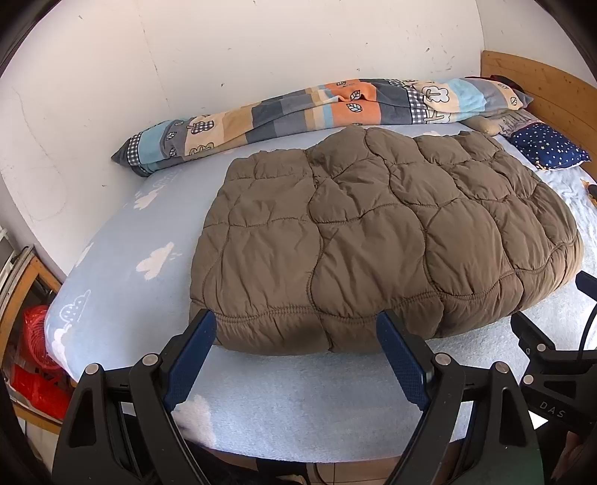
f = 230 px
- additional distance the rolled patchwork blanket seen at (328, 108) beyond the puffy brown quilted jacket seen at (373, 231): 48.3 centimeters.
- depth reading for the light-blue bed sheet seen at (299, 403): 18.6 centimeters.
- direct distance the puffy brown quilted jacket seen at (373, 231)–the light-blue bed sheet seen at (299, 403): 17.7 centimeters.
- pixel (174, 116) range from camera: 106.9 centimeters.
